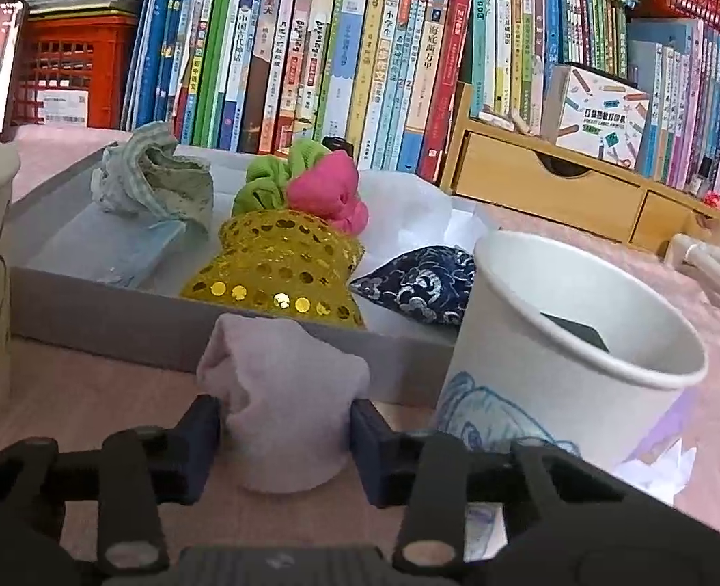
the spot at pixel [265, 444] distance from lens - 119 millimeters
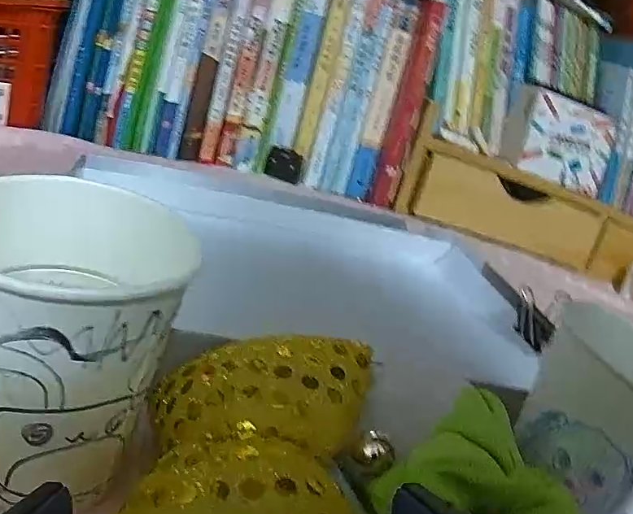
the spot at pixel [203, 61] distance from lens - 577 millimeters
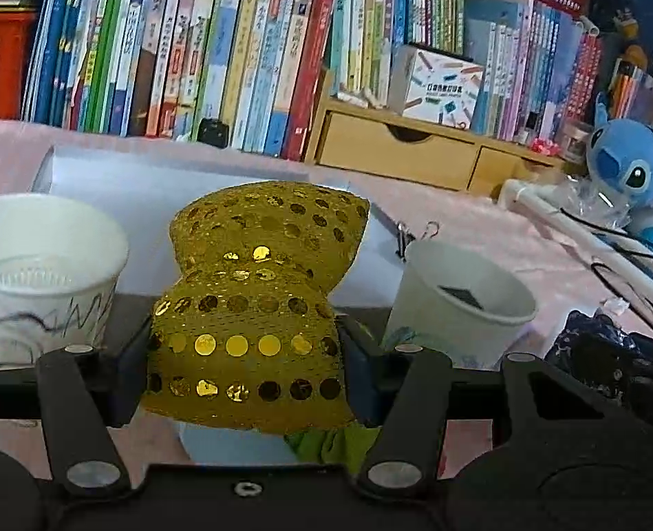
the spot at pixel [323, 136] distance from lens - 644 millimeters
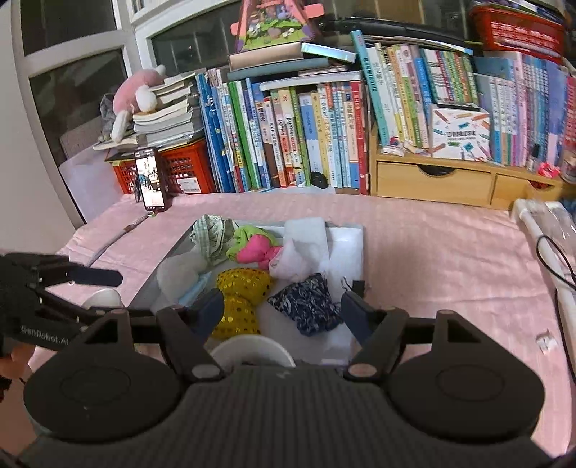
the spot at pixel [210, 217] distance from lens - 446 millimeters
